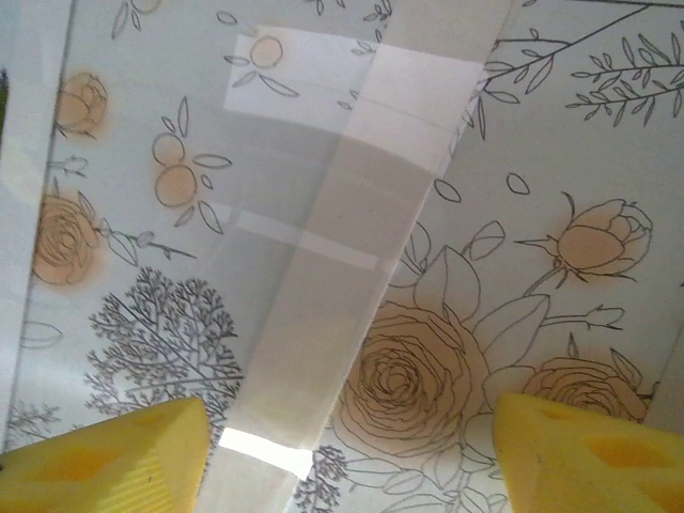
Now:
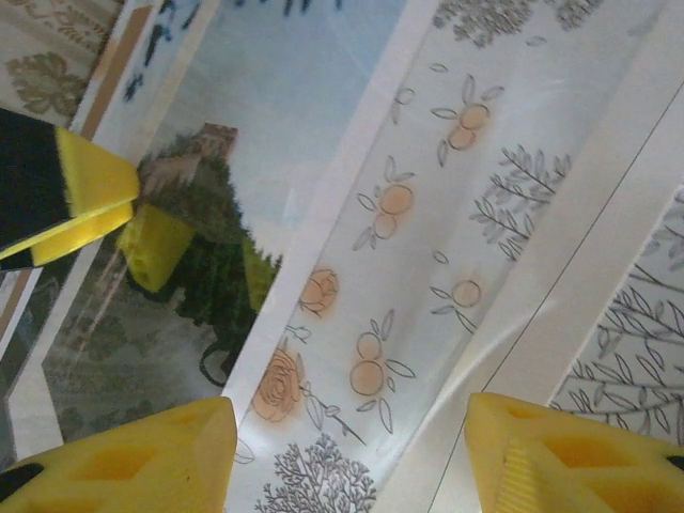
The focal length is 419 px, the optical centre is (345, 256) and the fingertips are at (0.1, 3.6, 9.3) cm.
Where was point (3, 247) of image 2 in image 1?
out of view
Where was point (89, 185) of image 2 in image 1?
out of view
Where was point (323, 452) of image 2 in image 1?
[148, 287]
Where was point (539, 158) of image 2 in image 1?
out of view
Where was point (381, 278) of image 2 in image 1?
[159, 64]
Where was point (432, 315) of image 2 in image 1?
[234, 89]
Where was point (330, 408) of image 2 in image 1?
[142, 237]
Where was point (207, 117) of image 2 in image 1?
out of view
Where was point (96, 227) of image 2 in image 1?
out of view
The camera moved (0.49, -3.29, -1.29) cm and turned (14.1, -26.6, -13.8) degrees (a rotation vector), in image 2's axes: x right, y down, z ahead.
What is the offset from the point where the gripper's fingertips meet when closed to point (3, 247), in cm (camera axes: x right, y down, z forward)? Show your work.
Same point in image 1: out of view, so can't triangulate
Estimated depth: about 14.6 cm
Right of the camera: about -12.1 cm
Down from the camera: about -0.3 cm
Offset = (right, down, depth) - fingertips = (-12.1, -0.3, 14.6) - (0.1, 3.6, 9.3) = (-12.2, -3.9, 5.3) cm
If I closed now, would that point be between the fingertips? no
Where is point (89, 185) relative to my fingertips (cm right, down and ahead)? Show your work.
Same point in image 1: out of view, so can't triangulate
Estimated depth: about 16.4 cm
Right of the camera: about -10.2 cm
Down from the camera: about -2.8 cm
Offset = (right, down, depth) - fingertips = (-10.2, -2.8, 16.4) - (0.1, 3.6, 9.3) = (-10.3, -6.4, 7.1) cm
If I closed now, would that point be between the fingertips? no
